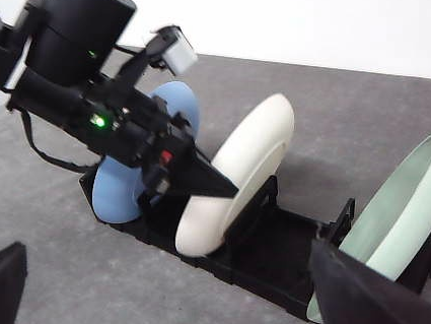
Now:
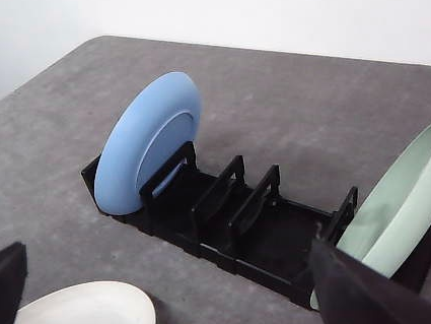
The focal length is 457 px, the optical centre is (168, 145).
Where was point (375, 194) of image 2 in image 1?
[373, 205]
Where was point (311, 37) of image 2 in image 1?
[310, 48]
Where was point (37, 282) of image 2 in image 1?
[34, 290]
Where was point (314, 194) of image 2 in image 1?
[312, 205]
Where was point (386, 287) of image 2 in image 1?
on the gripper
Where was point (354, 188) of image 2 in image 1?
[351, 199]
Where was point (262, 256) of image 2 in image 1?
[259, 266]
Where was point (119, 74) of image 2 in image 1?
hidden
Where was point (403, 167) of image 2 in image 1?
[400, 178]
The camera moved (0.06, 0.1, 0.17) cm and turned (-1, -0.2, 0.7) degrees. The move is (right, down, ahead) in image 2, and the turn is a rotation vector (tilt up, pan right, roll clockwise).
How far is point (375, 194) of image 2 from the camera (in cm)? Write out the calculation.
In image 1: (373, 205)
Lens distortion: small
With the camera's turn undone = (373, 205) rotated by (1, 0.2, -0.7) degrees = (375, 194)
Disparity in x = 375 − 375 = 0 px, too small to triangulate
Estimated depth ≈ 49.4 cm
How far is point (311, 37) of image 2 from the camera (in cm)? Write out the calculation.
In image 1: (310, 48)
Lens distortion: small
With the camera's turn undone = (310, 48) rotated by (1, 0.2, -0.7) degrees = (311, 38)
Disparity in y = 38 − 37 = 1 px, too small to triangulate
Estimated depth ≈ 82.6 cm
